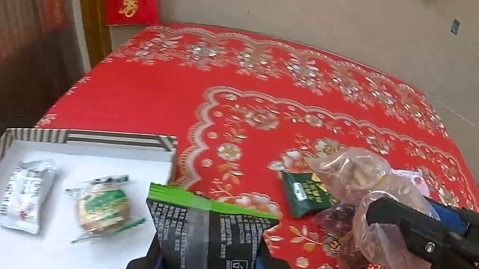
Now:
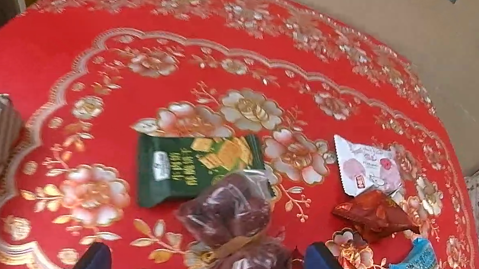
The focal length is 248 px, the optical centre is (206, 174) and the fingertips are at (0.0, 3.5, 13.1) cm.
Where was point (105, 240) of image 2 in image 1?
[274, 241]
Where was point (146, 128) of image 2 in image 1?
[277, 167]
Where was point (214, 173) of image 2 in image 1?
[329, 194]
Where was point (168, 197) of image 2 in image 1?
[309, 210]
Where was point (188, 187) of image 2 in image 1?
[318, 203]
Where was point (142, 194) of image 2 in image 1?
[292, 210]
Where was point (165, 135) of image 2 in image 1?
[291, 172]
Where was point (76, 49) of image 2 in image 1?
[191, 102]
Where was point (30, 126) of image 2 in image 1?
[182, 164]
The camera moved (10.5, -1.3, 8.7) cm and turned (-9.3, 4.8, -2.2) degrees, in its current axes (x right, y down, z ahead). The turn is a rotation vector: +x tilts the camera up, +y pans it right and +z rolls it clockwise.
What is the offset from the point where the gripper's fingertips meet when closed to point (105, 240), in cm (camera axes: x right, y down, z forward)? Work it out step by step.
Match in image 1: (274, 241)
Lens distortion: too large to triangulate
Depth ≈ 14.1 cm
Right of the camera ≈ -6.3 cm
Down from the camera ≈ 4.1 cm
From the fingertips = (right, down, depth) - fingertips = (-6.3, 4.1, 14.1) - (0.0, 3.5, 13.1) = (-6.3, 0.6, 1.0) cm
Between the fingers? no
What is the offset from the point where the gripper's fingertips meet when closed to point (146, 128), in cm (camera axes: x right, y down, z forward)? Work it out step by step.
Match in image 1: (277, 167)
Lens distortion: small
Corrected for the turn = (277, 167) rotated by (9.3, -4.8, 2.2) degrees = (257, 129)
Disparity in x = 257 - 146 = 111 px
Pixels from centre = 257 - 206 = 51 px
Depth = (focal length * move right - pixels from centre * move ahead) / disparity = (248 * 10.5 - 51 * 8.7) / 111 = (2604 - 443.7) / 111 = 2160.3 / 111 = 19.5 cm
Right of the camera ≈ -4.9 cm
Down from the camera ≈ -3.8 cm
From the fingertips = (right, down, depth) - fingertips = (-4.9, -3.8, 19.5) - (0.0, 3.5, 13.1) = (-4.9, -7.3, 6.4) cm
Between the fingers? no
